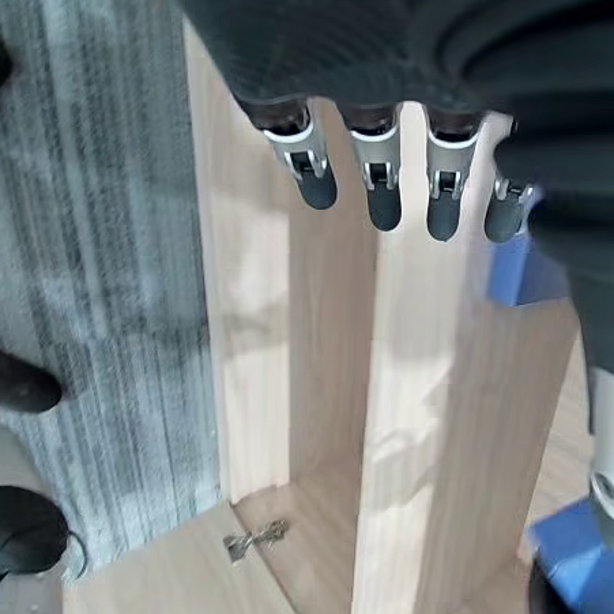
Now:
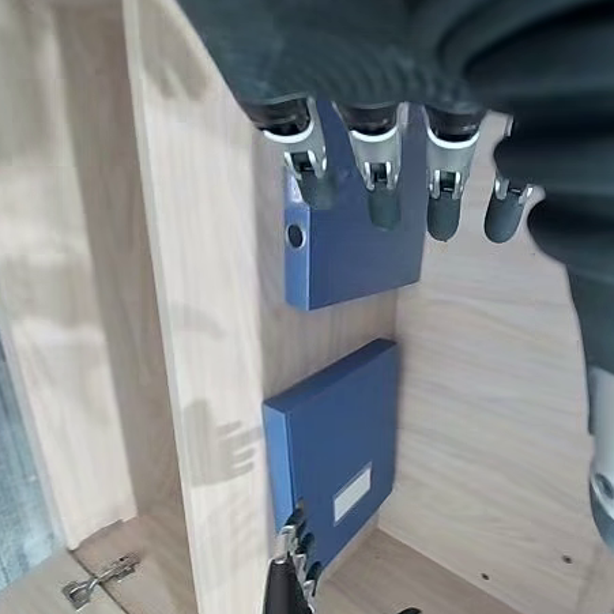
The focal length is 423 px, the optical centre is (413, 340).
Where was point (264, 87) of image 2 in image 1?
on the gripper
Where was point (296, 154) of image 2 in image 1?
on the gripper
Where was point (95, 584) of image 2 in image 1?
[250, 542]
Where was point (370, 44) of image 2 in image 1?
on the gripper
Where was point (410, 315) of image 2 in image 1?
hidden
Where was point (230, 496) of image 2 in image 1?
[396, 491]
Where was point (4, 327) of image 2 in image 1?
[212, 295]
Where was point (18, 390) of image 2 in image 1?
[214, 352]
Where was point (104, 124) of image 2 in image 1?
hidden
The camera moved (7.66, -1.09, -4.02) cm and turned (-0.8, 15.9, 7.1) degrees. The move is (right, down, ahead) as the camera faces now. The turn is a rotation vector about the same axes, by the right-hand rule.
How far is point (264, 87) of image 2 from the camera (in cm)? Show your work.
Match in image 1: it moves with the camera, so can't triangulate
Estimated depth ≈ 8.2 cm
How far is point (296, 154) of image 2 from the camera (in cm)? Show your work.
Match in image 1: it moves with the camera, so can't triangulate
Estimated depth ≈ 14.1 cm
